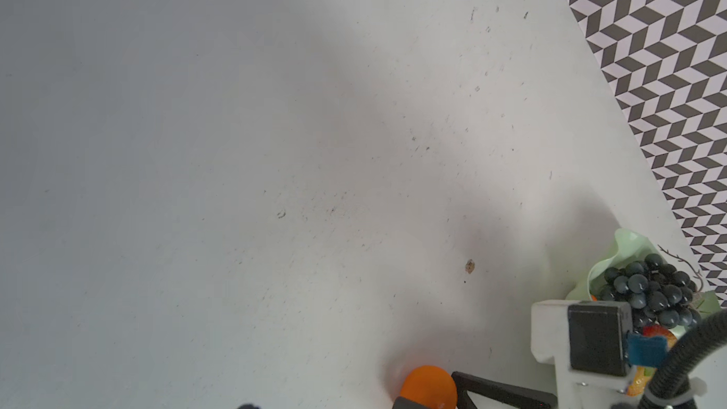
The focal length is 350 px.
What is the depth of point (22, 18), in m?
0.163
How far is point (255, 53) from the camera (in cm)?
22.4
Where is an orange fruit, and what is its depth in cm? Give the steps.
Pixel: (428, 385)
Edges: (407, 376), (457, 397)
Apparent size = √((457 − 407)² + (397 − 376)²) = 54 px
Real size ≈ 3.9 cm
Depth = focal length × real size / apparent size = 350 × 3.9 / 54 = 25.3 cm
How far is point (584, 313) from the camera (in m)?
0.181
